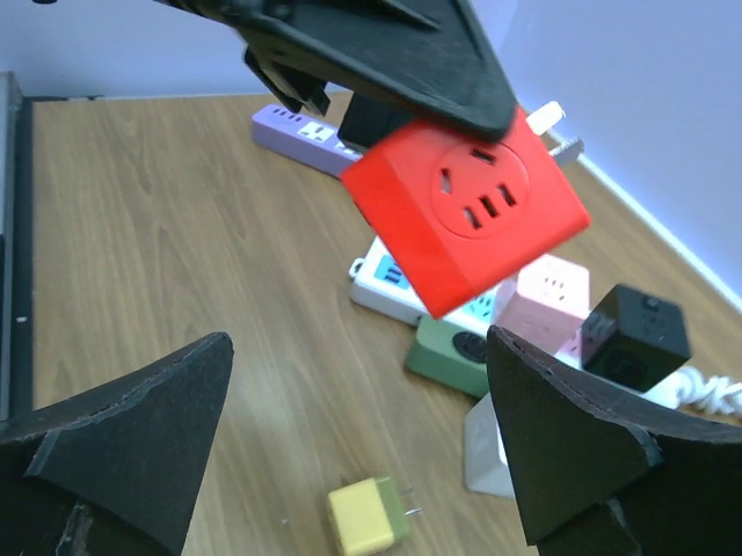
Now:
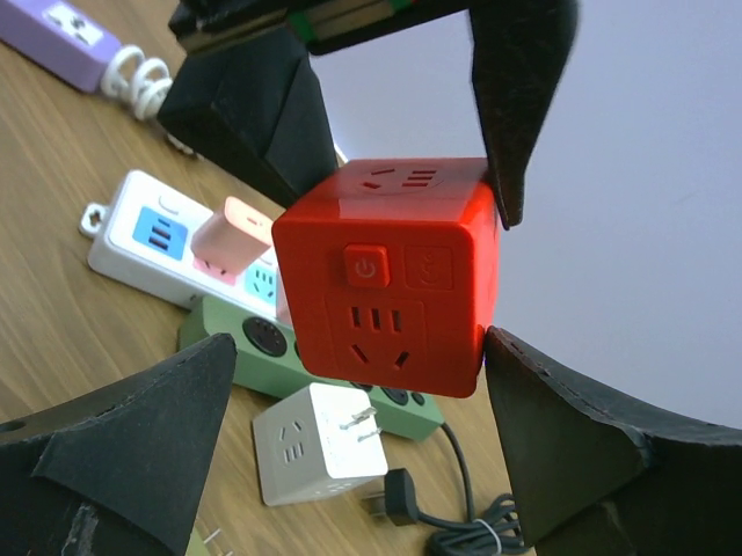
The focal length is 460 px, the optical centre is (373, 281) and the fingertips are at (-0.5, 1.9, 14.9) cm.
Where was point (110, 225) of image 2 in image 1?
[360, 270]
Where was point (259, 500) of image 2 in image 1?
[461, 483]
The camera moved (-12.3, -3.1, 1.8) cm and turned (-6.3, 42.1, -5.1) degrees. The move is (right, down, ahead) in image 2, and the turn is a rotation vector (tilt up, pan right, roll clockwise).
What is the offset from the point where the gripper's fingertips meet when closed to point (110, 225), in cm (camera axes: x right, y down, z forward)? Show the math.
Same point in image 1: (360, 270)
Lens distortion: small
Corrected for the turn = (360, 270) rotated by (6.3, -42.1, 5.1) degrees = (-65, 181)
Shift in x = -65 - 110 = -175 px
Pixels from centre = -65 - 373 = -438 px
Depth = (focal length * move right - pixels from centre * move ahead) / shift = (460 * (-12.3) - (-438) * 1.8) / (-175) = (-5658 - (-788.4)) / (-175) = -4869.6 / (-175) = 27.8 cm
Right of the camera ≈ -16.1 cm
Down from the camera ≈ -3.4 cm
Offset = (right, down, depth) - fingertips = (-16.1, -3.4, 27.8) - (-0.5, 1.9, 14.9) = (-15.6, -5.3, 12.9) cm
Between the fingers? no
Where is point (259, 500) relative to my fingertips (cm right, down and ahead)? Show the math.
Same point in image 1: (461, 483)
Lens distortion: small
Corrected for the turn = (461, 483) rotated by (6.3, -42.1, 5.1) degrees = (78, 441)
Shift in x = 78 - 259 = -181 px
Pixels from centre = 78 - 373 = -295 px
Depth = (focal length * move right - pixels from centre * move ahead) / shift = (460 * (-12.3) - (-295) * 1.8) / (-181) = (-5658 - (-531)) / (-181) = -5127 / (-181) = 28.3 cm
Right of the camera ≈ -7.1 cm
Down from the camera ≈ 13.7 cm
Offset = (right, down, depth) - fingertips = (-7.1, 13.7, 28.3) - (-0.5, 1.9, 14.9) = (-6.6, 11.8, 13.4) cm
Between the fingers? no
